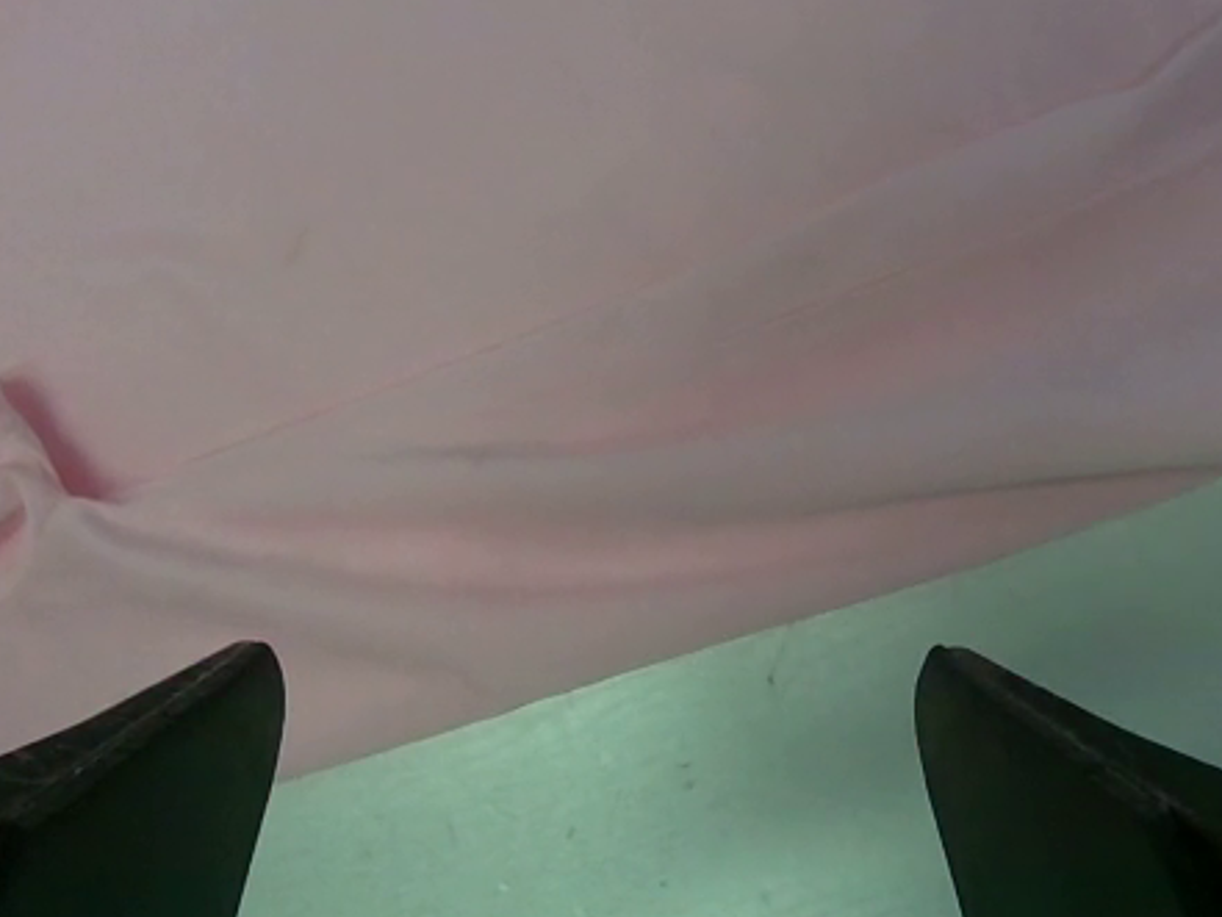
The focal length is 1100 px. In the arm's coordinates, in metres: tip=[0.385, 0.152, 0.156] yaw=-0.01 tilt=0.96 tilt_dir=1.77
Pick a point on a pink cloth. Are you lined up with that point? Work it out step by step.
Pink cloth: pixel (483, 283)
Spot straight below the gripper: (747, 622)
Gap right in the picture ≈ -0.077 m
Gap up in the picture ≈ 0.098 m
Picture right, in the arm's axes = (cos(yaw), sin(yaw)) = (cos(-0.01), sin(-0.01)) = (1.000, -0.010)
Picture up, in the arm's axes = (-sin(yaw), cos(yaw)) = (0.010, 1.000)
Move = gap right × picture right + gap up × picture up = -0.077 × (1.000, -0.010) + 0.098 × (0.010, 1.000) = (-0.076, 0.099) m
Target = tip + move = (0.385, 0.152) + (-0.076, 0.099) = (0.309, 0.251) m
Distance to move = √((-0.076)² + 0.099²) = 0.125 m
Lined up (within 0.02 m)? 0.125 ≥ 0.02, so no
